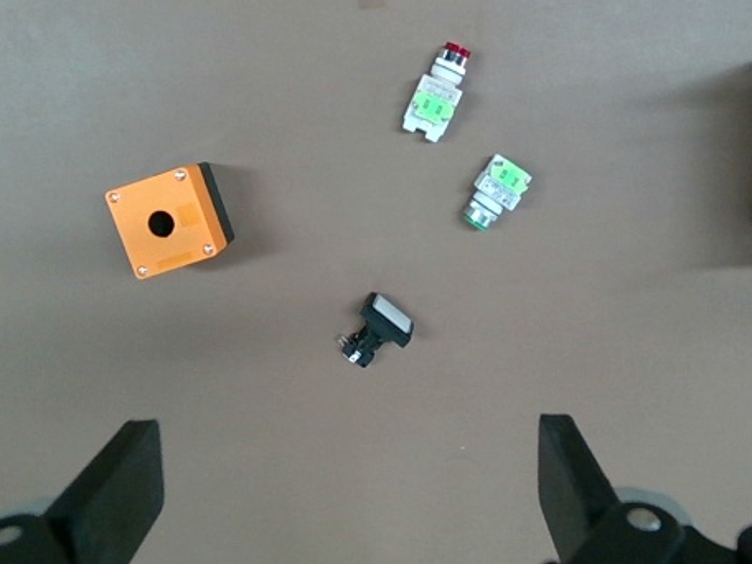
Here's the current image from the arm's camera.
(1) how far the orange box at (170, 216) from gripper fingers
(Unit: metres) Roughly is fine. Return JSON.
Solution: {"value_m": 0.40}
